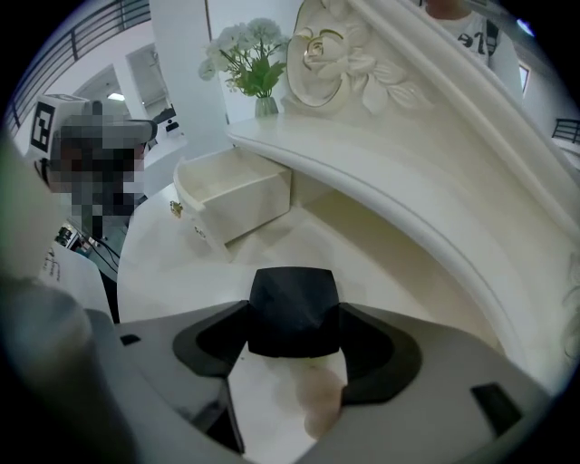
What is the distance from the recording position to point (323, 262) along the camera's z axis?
0.467ft

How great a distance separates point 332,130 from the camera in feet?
0.44

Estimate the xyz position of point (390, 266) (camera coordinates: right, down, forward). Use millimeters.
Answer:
(112, 36, 134)

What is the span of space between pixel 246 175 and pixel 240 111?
0.48 metres

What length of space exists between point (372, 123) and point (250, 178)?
196 millimetres

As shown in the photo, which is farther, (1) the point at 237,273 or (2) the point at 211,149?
(2) the point at 211,149

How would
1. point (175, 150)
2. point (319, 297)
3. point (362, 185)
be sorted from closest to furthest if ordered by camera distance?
point (362, 185), point (319, 297), point (175, 150)

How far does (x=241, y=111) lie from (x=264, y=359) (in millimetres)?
724

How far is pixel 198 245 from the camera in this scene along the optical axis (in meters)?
0.16

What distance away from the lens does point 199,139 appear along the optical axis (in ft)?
1.82

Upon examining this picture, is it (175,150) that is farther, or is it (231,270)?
(175,150)

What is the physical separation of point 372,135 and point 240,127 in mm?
182

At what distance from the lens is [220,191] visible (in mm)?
204

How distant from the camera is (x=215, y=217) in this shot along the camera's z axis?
11.6 cm

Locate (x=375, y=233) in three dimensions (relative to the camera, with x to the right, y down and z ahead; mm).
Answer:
(108, -2, 161)

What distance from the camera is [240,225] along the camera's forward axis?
0.14 metres

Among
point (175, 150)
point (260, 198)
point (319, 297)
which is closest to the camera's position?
point (319, 297)

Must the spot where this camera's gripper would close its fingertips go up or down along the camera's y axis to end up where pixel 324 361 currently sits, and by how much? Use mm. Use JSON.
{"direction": "down", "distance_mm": 52}

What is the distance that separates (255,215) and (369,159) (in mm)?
121

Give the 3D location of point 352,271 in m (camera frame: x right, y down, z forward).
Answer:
(0.064, 0.038, 0.135)

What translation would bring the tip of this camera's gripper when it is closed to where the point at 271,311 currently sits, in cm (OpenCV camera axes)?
(-0.8, 0.4, -1.2)

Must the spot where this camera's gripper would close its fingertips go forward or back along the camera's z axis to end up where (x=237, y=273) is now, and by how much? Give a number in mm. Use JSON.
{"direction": "forward", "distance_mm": 31}

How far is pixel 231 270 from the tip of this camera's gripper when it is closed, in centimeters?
6.9

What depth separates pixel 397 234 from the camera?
0.16 m

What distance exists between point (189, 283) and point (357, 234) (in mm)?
208

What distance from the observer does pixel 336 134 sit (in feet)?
0.40

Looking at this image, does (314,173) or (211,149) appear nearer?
(314,173)
